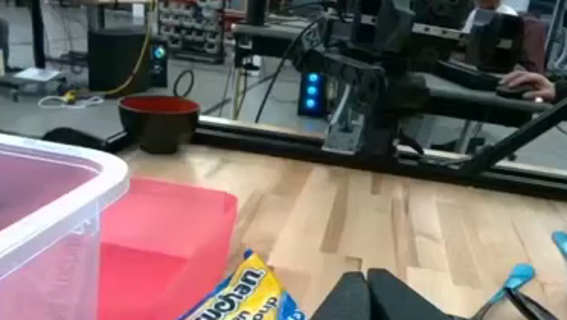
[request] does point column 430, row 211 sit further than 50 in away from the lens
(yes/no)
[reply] no
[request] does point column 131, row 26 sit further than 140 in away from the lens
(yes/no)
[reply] yes
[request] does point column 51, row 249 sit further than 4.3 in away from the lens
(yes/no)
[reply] yes
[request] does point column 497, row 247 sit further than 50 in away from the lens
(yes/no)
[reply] no
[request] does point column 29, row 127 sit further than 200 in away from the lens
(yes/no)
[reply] no
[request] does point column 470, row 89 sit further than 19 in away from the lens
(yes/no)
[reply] yes
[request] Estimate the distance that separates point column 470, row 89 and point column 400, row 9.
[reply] 27.9 in
